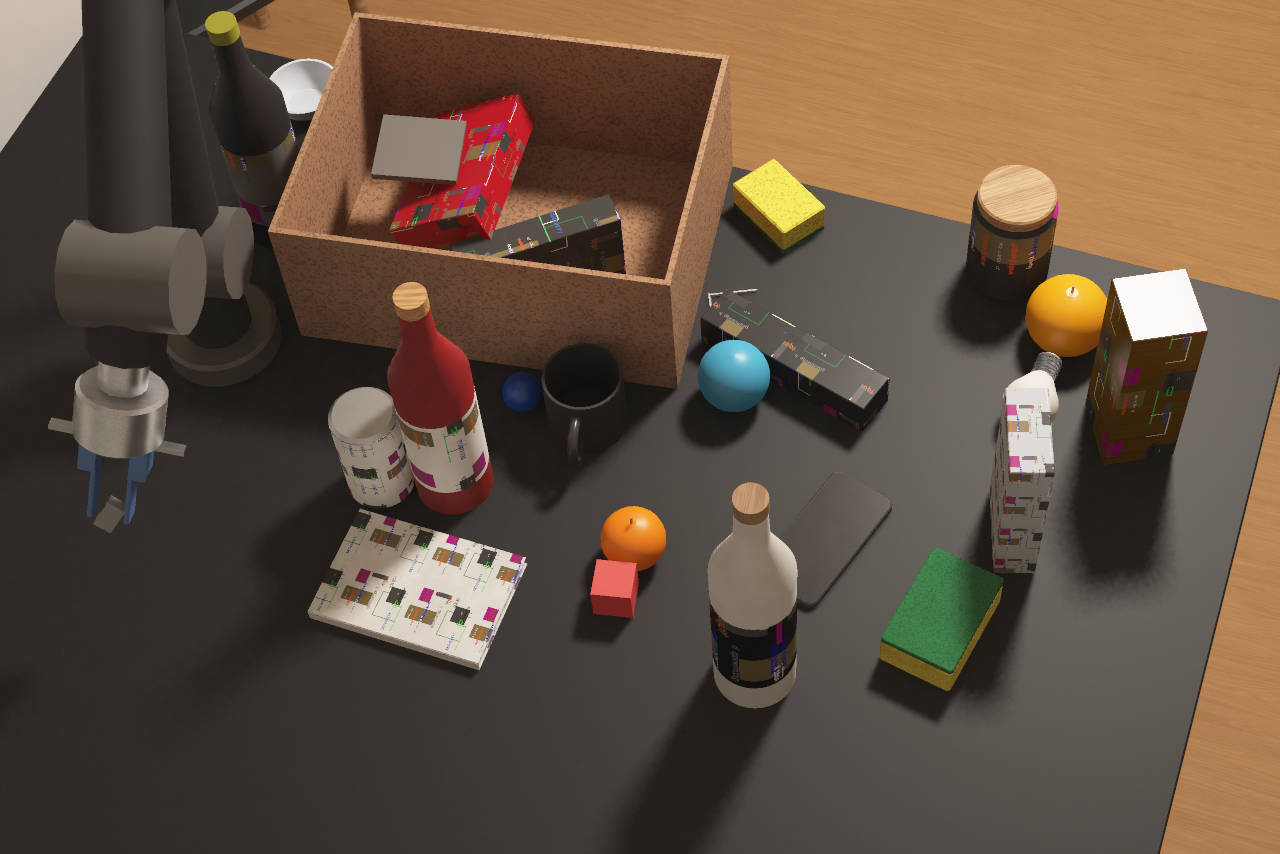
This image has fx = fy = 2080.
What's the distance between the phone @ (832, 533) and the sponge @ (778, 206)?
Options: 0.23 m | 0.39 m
0.39 m
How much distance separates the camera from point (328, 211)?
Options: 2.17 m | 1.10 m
2.17 m
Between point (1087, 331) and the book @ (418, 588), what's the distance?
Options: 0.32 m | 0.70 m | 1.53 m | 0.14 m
0.70 m
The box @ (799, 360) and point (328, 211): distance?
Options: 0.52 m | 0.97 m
0.52 m
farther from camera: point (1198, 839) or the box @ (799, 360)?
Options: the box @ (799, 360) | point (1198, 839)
point (1198, 839)
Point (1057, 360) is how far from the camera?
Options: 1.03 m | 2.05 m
2.05 m
